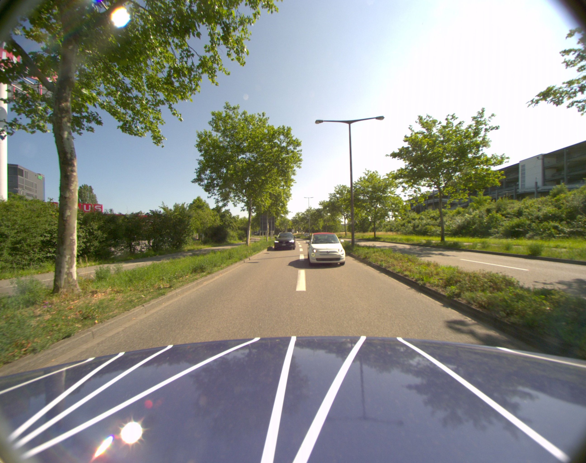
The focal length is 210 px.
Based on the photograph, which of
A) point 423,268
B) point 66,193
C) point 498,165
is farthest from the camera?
point 498,165

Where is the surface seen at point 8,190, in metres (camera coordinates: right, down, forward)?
(-30.26, -4.61, 21.80)

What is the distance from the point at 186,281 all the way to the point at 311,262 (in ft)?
19.0

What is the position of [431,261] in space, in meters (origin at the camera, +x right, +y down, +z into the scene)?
(7.10, 1.42, 10.61)

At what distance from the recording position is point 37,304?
13.5 feet

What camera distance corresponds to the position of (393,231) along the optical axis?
58.3 meters

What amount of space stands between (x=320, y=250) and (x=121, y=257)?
13.8 metres

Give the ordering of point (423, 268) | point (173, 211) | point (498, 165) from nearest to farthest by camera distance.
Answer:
point (423, 268), point (498, 165), point (173, 211)

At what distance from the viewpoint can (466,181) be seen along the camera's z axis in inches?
708

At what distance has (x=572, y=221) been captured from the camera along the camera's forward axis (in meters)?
20.4

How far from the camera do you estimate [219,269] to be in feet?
28.8

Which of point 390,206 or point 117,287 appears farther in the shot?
point 390,206

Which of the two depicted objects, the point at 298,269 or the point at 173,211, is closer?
the point at 298,269

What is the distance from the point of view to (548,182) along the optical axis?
183 ft

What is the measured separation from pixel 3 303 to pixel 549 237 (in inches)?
1332

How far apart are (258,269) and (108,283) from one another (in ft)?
17.3

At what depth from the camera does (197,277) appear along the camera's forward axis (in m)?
7.35

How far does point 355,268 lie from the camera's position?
9.09 meters

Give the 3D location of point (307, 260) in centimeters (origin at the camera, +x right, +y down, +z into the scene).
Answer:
(75, 152, 1186)

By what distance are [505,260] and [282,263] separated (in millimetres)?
11059

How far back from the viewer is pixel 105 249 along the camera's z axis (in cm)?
1255

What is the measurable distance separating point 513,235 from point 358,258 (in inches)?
969

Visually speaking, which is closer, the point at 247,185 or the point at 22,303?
the point at 22,303
